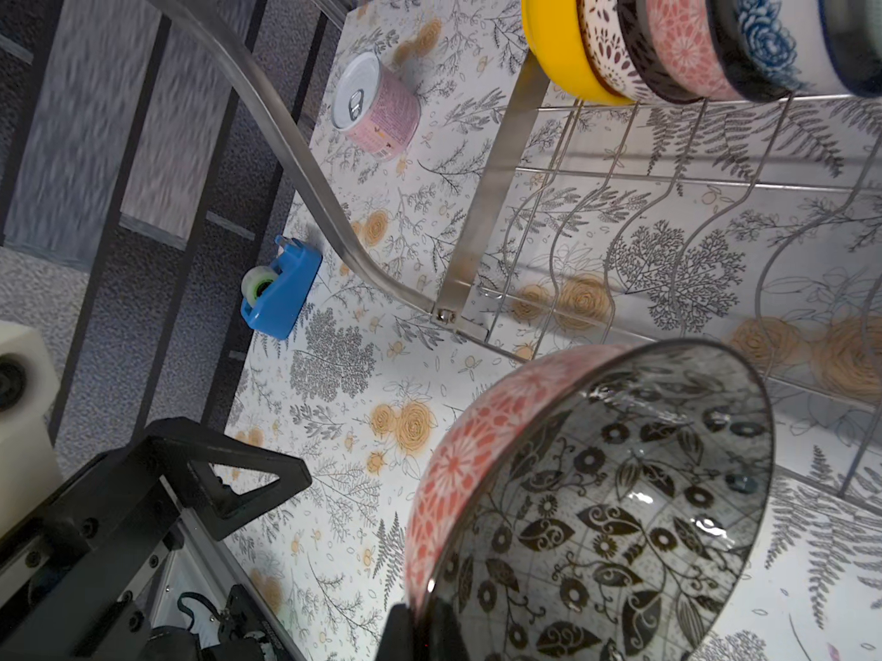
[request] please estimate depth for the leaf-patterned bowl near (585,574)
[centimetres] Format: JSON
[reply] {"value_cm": 15.1}
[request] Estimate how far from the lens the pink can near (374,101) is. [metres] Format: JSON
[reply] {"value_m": 0.419}
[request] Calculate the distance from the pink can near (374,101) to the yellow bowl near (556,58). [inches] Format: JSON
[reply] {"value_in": 9.3}
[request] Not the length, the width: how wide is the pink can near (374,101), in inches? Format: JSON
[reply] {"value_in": 3.8}
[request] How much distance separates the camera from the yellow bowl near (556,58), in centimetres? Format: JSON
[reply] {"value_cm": 23.7}
